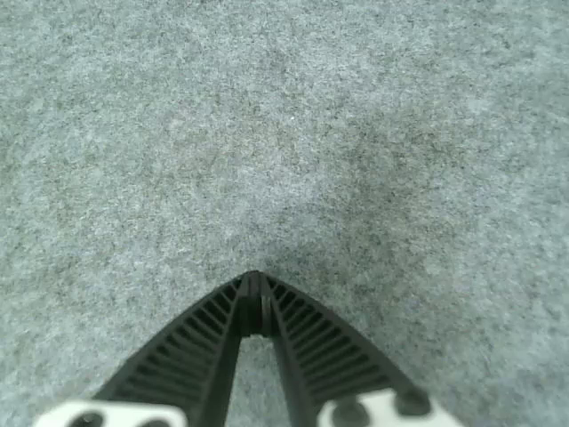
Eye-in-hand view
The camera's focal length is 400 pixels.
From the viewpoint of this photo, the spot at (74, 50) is 0.197 metres away.
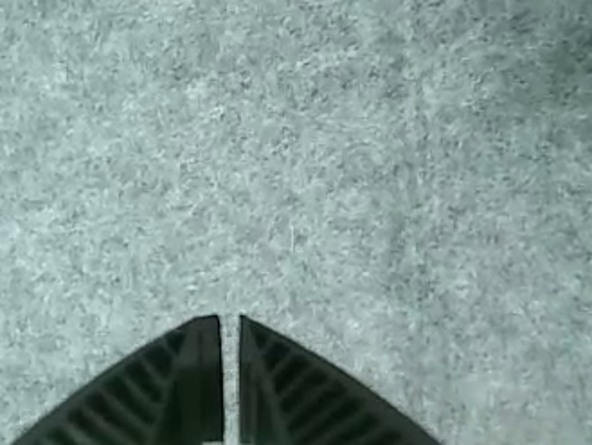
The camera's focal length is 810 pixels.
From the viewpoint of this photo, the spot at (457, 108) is 0.217 metres away.
